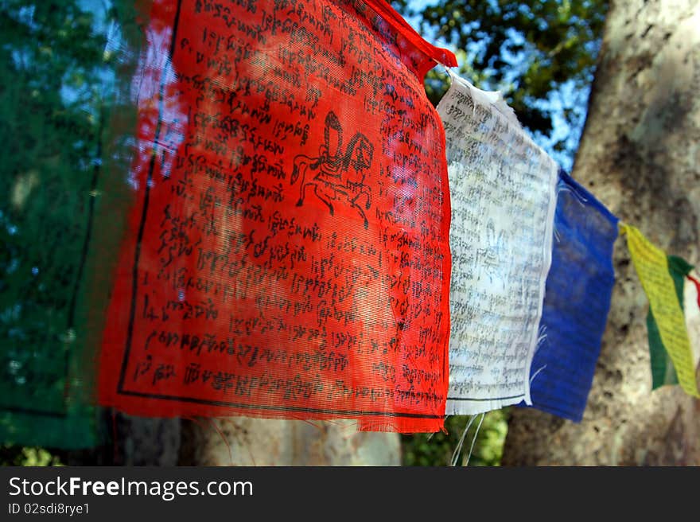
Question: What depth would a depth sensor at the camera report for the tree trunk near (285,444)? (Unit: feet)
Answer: 8.8

